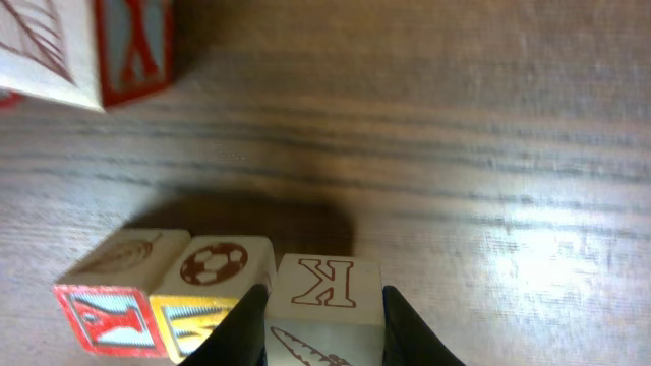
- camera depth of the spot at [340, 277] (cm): 9.2
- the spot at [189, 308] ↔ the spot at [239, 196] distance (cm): 3.8
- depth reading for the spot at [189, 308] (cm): 9.6
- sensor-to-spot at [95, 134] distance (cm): 10.9
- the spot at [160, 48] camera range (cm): 8.8
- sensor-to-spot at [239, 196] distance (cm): 11.3
